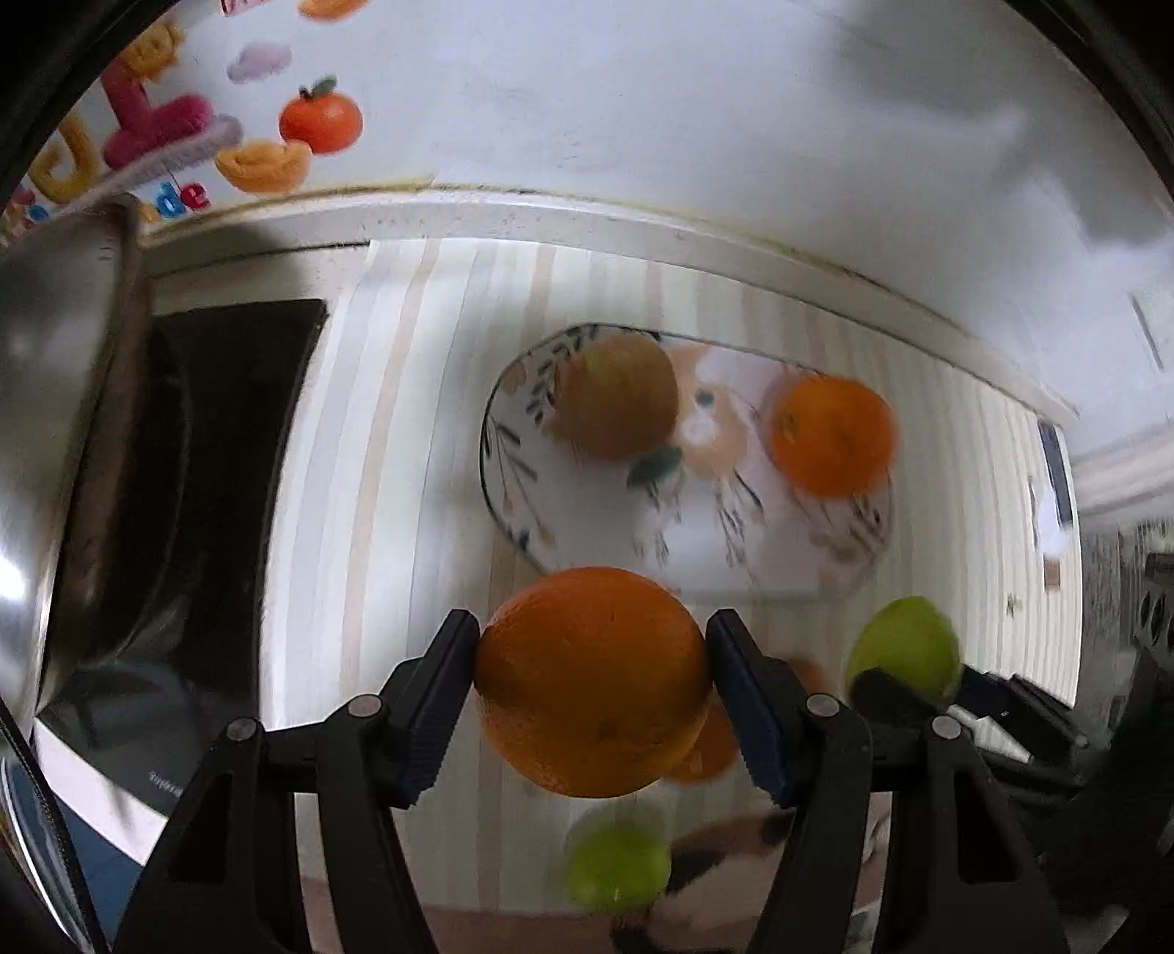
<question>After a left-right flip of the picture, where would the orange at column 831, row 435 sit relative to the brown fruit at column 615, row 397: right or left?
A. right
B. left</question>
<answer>B</answer>
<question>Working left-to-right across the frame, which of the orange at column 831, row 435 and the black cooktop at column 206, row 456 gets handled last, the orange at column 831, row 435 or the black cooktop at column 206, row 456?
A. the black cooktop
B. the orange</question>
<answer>B</answer>
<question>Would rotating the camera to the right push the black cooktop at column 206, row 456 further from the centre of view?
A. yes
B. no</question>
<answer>A</answer>
